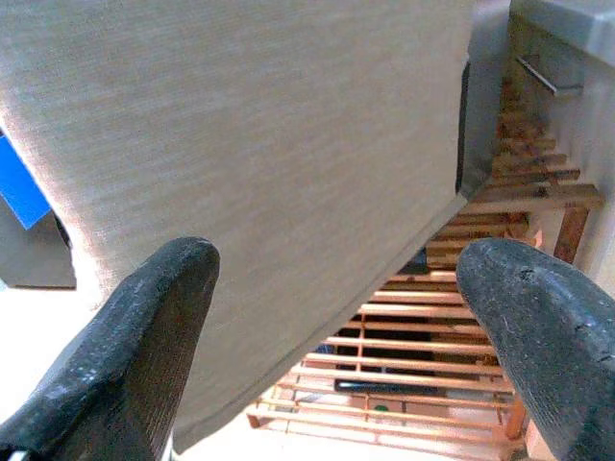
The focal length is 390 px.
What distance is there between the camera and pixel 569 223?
45.7 cm

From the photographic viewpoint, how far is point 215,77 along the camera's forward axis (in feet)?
0.586

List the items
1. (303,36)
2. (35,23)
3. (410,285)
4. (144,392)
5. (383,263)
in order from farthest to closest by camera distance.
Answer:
(410,285)
(383,263)
(303,36)
(35,23)
(144,392)

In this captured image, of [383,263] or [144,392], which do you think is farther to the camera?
[383,263]

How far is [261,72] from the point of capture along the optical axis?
0.192 m

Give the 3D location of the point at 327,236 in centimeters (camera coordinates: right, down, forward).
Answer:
(1.4, 0.8, 25.8)

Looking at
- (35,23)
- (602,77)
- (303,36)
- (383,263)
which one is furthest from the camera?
(602,77)

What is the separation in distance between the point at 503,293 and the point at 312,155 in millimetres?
160

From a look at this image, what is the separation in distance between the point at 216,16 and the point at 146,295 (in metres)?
0.149

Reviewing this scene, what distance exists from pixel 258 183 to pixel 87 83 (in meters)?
0.089

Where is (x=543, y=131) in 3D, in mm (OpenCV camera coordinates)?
(357, -141, 575)

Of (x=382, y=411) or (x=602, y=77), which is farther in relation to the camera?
(x=382, y=411)

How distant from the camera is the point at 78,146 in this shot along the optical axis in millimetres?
160

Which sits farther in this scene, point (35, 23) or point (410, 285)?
point (410, 285)

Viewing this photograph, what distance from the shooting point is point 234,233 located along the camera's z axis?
0.676 feet

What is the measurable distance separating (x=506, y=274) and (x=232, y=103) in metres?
0.148

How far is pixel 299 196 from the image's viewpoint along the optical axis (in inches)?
9.08

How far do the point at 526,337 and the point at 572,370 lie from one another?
12 mm

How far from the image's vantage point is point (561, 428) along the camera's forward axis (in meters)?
0.068

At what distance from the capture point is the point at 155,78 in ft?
0.539

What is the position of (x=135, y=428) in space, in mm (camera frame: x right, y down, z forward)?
(-27, 33, 62)

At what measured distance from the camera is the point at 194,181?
0.608ft

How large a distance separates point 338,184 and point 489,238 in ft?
0.532
